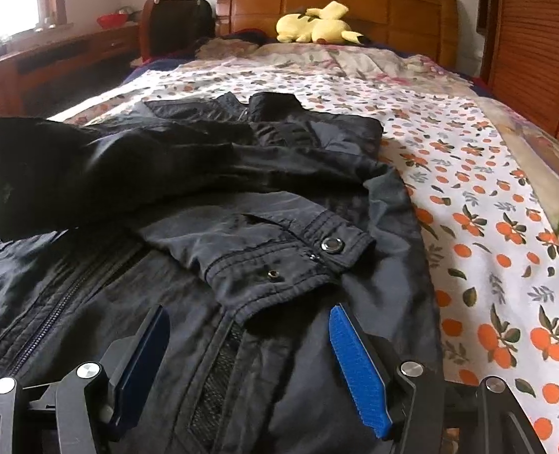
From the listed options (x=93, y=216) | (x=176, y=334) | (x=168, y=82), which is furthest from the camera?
(x=168, y=82)

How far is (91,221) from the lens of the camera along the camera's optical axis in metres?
0.257

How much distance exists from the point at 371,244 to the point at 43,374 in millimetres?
247

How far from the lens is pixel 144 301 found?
0.186m

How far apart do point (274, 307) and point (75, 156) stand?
0.230 m

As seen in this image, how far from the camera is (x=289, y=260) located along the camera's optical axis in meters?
0.212

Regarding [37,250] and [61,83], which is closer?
[37,250]

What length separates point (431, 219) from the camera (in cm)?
32.2

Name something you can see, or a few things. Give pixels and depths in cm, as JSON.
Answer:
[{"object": "orange-print sheet", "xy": [501, 241], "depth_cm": 29.4}, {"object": "large black jacket", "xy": [301, 391], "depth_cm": 14.1}, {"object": "sleeve", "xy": [91, 181], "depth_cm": 24.7}, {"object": "yellow plush toy", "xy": [316, 24], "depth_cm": 140.1}]

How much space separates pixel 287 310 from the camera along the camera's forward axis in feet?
0.619

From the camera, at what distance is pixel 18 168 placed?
191 mm

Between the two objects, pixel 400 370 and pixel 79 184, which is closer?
pixel 400 370

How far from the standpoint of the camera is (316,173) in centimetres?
31.6

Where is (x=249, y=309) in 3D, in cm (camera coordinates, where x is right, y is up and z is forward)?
(-1.7, -4.8, 17.3)

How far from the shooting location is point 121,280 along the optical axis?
20.4 cm

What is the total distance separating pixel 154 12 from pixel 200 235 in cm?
133.8

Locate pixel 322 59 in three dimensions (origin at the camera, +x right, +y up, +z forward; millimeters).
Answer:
(215, 788, 1282)

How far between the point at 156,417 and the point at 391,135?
0.560m
